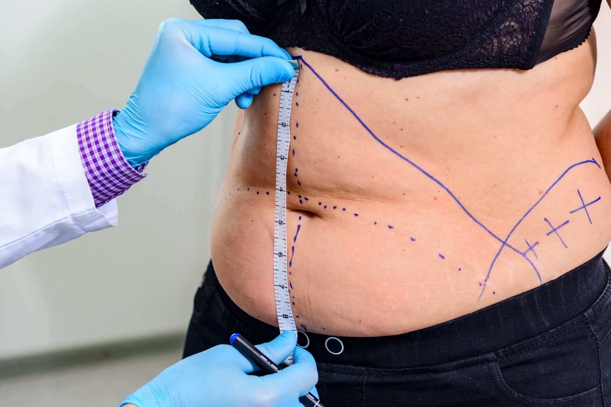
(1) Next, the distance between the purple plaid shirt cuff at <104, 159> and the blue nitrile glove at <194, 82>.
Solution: around 9.4 centimetres
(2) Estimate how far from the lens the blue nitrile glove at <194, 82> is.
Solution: around 50.2 centimetres
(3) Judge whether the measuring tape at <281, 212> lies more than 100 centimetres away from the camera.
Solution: no
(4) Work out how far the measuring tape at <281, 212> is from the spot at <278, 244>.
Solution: around 2.6 centimetres
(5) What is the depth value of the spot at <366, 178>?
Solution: around 48.3 centimetres
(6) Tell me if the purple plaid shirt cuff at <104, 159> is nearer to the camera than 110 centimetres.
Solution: yes
